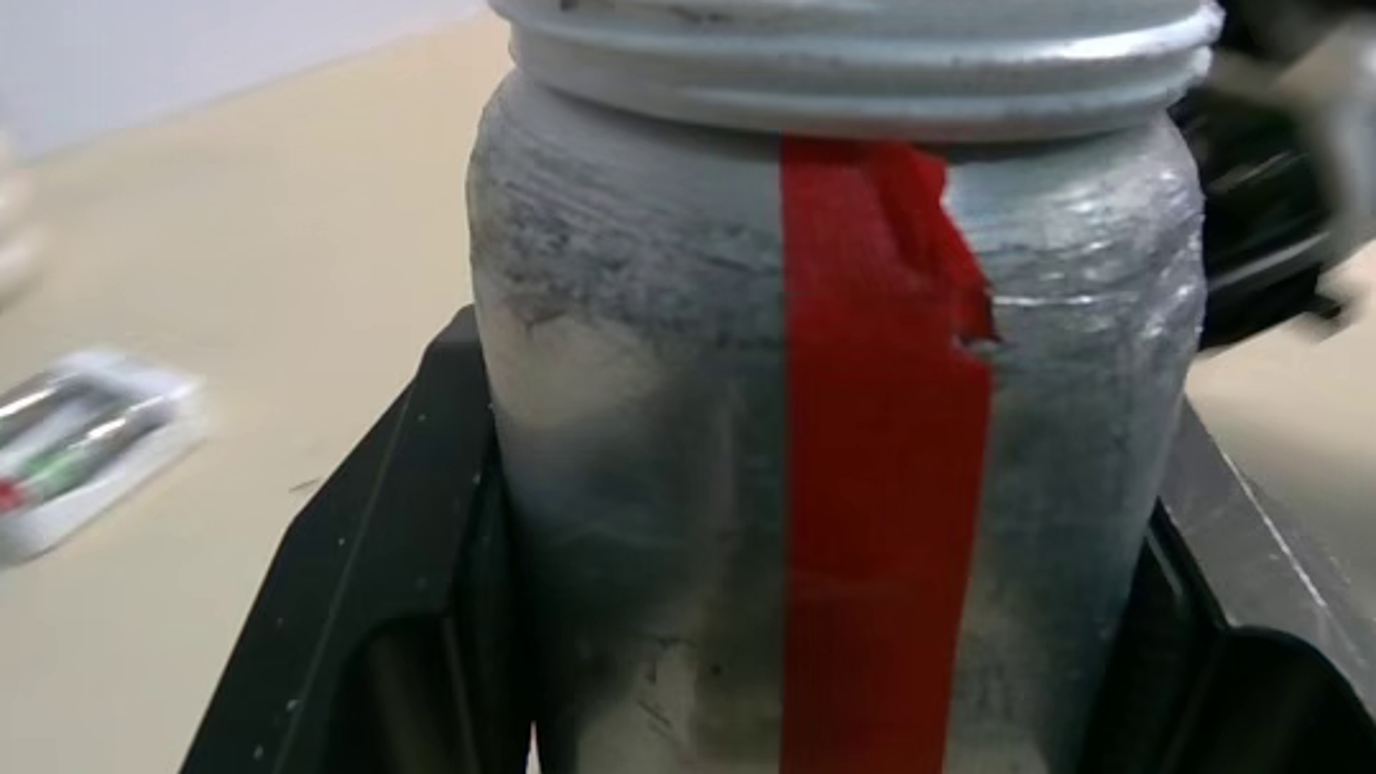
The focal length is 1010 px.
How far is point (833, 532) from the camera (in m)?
0.056
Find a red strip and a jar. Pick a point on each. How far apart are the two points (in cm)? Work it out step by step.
Red strip: pixel (887, 287), depth ≈ 5.4 cm
Jar: pixel (716, 34), depth ≈ 5.3 cm
Offset across the image ≈ 1.6 cm
Depth offset = 5.4 - 5.3 = 0.1 cm
Straight-line distance = √(offset across the image² + depth offset²) = √(1.6² + 0.1²) = 1.6 cm
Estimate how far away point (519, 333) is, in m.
0.061
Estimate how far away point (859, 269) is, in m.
0.054
